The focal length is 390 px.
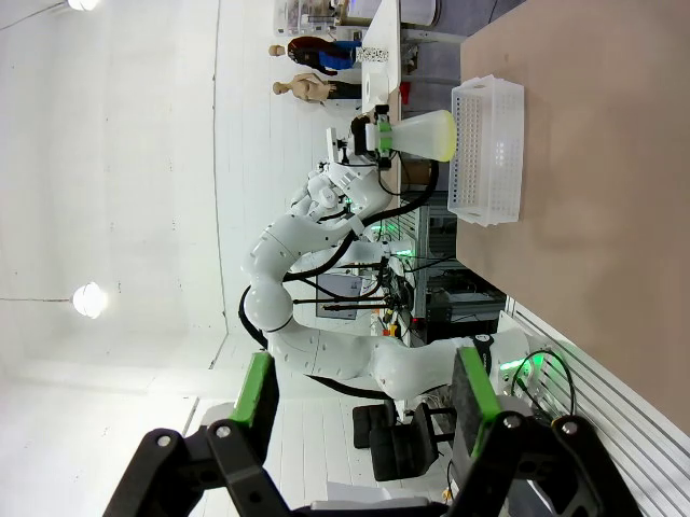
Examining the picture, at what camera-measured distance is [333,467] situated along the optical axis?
267.5 cm

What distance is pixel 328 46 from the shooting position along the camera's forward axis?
10.224 ft

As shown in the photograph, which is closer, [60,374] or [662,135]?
[662,135]

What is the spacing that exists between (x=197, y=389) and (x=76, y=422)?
1.31m

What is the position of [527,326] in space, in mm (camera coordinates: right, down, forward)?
(450, 155, 904)

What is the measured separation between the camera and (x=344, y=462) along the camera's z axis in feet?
9.00

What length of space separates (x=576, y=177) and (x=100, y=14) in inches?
203.64

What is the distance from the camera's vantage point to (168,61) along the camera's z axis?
3.68m

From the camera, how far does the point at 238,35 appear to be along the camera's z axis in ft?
12.29

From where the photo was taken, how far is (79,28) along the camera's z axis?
128.25 inches

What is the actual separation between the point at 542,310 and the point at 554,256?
100 millimetres

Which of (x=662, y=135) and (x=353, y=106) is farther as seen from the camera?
(x=353, y=106)

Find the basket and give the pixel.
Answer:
(492, 151)

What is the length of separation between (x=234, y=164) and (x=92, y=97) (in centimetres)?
199.6

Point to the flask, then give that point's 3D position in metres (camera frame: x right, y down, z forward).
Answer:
[426, 135], at (0.151, -0.252, 0.718)

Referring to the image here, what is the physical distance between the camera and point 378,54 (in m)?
1.61

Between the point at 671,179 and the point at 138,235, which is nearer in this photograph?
the point at 671,179

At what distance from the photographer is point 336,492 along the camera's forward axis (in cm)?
129.5

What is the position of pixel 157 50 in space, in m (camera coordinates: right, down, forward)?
(-2.164, -2.447, 3.598)
